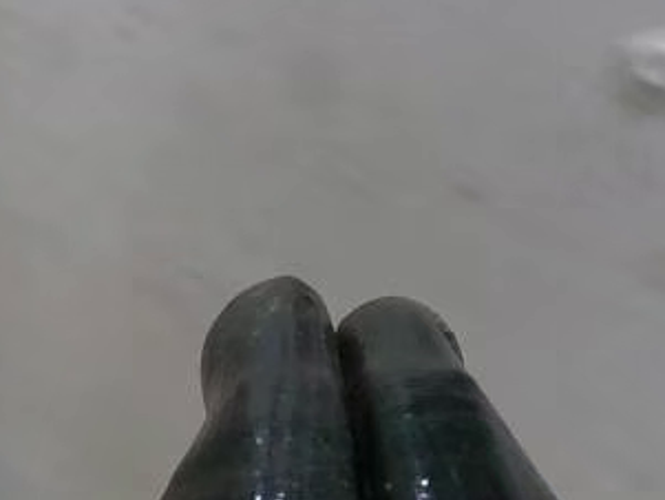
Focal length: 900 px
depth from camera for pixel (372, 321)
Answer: 90 mm
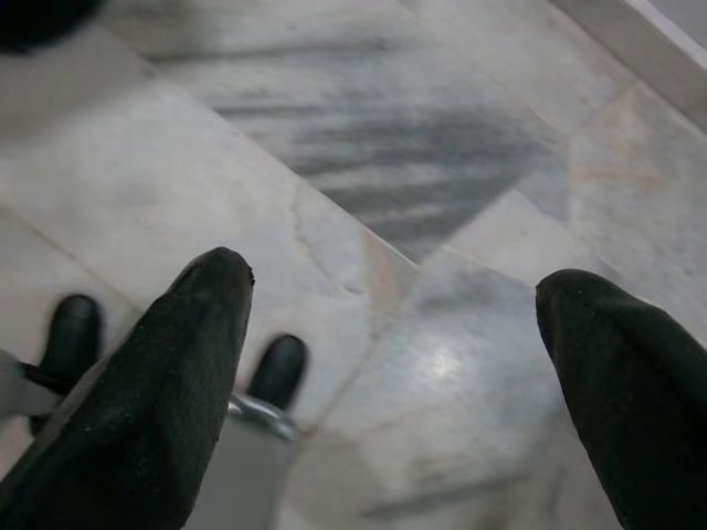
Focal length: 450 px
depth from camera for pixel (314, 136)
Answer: 677 mm
